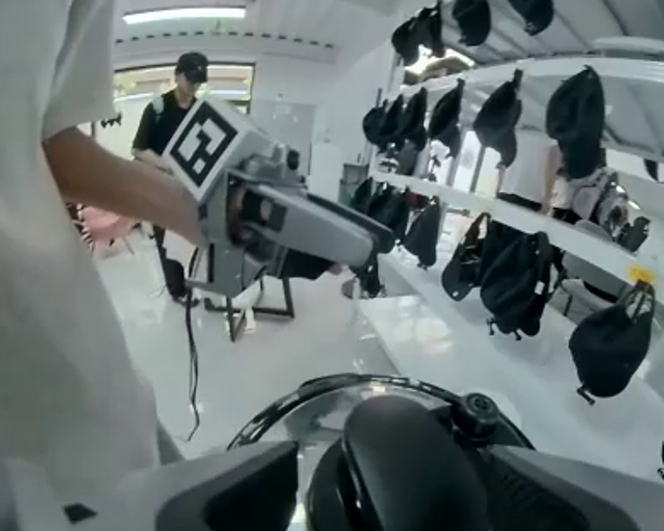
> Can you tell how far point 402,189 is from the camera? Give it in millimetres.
1132 millimetres.
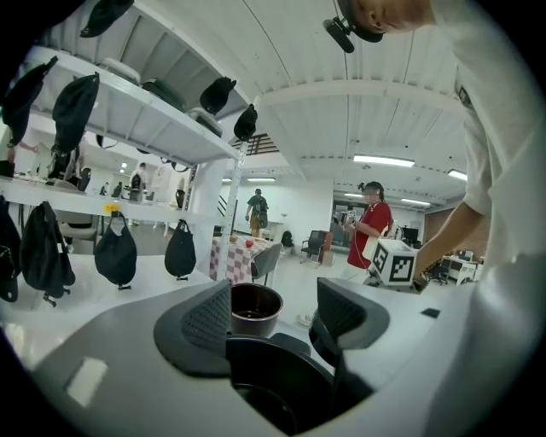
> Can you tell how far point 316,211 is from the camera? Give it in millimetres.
4274 millimetres.
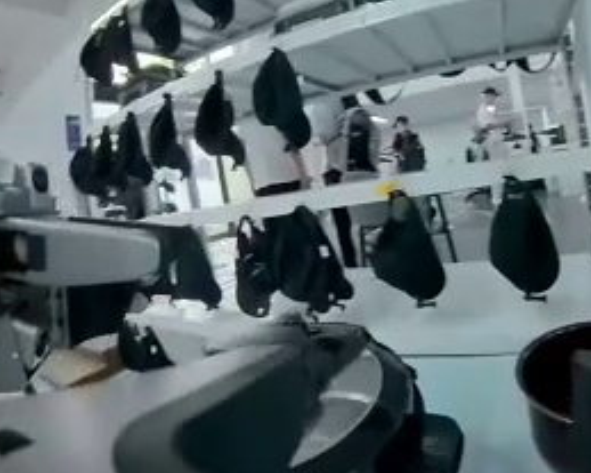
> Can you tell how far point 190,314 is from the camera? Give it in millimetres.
1320 millimetres.
